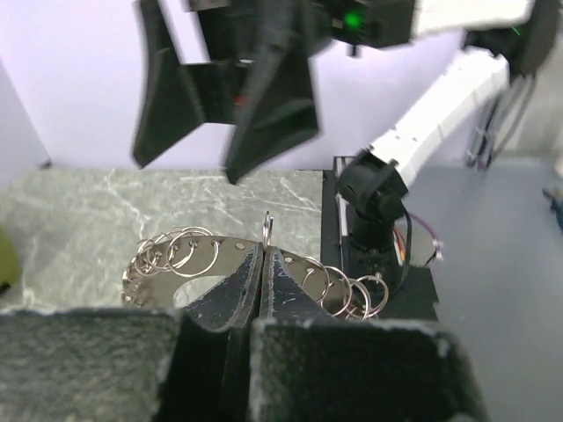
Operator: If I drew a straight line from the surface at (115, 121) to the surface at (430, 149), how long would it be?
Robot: 67.2cm
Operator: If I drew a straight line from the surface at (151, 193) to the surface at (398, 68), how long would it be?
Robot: 55.2cm
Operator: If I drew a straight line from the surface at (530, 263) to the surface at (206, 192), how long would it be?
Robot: 56.5cm
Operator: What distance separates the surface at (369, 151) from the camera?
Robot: 46.3cm
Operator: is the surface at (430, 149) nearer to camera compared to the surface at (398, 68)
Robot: yes
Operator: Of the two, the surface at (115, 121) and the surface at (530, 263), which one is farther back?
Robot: the surface at (115, 121)
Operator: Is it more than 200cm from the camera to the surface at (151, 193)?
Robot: no
